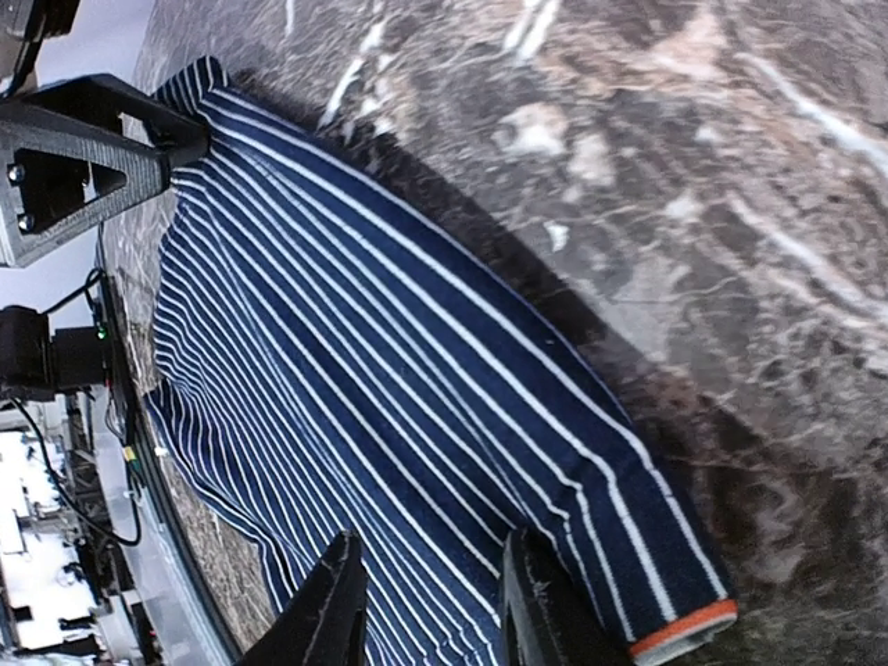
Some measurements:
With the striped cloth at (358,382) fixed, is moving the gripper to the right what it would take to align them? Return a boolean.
False
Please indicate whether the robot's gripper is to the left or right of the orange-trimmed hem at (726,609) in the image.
Left
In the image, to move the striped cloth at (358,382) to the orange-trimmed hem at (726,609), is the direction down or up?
Down
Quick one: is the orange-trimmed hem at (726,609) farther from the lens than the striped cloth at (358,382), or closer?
Closer
